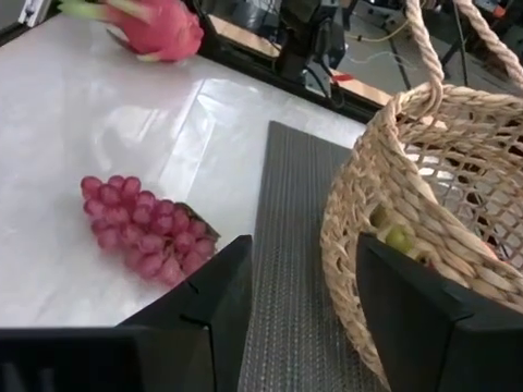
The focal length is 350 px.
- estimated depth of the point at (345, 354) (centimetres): 32
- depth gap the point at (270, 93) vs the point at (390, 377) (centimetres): 53
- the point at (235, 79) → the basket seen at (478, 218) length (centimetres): 43
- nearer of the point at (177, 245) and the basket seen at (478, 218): point at (177, 245)
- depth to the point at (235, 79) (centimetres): 60
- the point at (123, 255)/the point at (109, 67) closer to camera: point at (123, 255)
